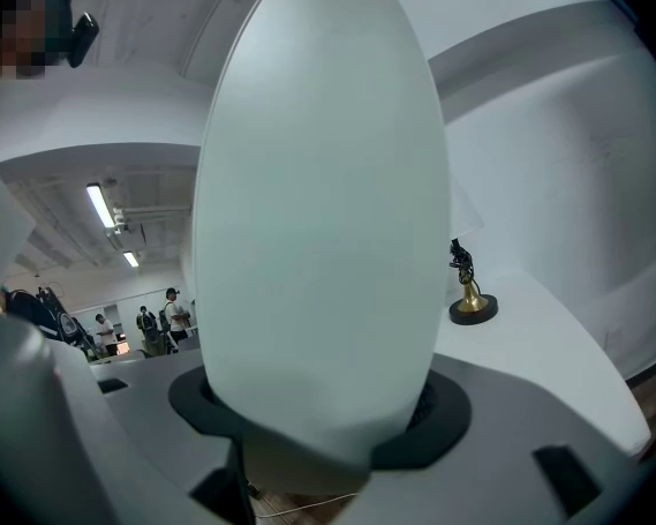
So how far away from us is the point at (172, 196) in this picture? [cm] That's 246.1 cm.
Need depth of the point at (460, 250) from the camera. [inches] Its depth is about 15.8 in.
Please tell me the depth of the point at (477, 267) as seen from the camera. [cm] 52.4 cm from the camera.
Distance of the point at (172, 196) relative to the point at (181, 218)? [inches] Roughly 30.3 in.
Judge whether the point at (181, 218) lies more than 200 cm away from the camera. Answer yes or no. yes
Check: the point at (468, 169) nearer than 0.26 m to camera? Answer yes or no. no
